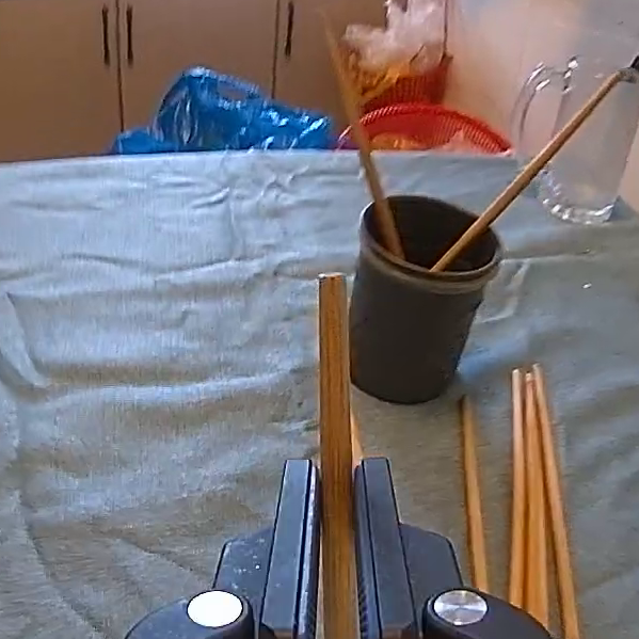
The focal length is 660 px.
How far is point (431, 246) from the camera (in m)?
0.392
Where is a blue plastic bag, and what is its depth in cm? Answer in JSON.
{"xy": [209, 110], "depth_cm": 94.8}
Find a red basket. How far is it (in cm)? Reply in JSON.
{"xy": [404, 125], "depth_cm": 106.7}
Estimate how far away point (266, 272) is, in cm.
48.5
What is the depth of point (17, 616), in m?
0.250
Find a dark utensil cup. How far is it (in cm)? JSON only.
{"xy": [410, 317], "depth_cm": 35.1}
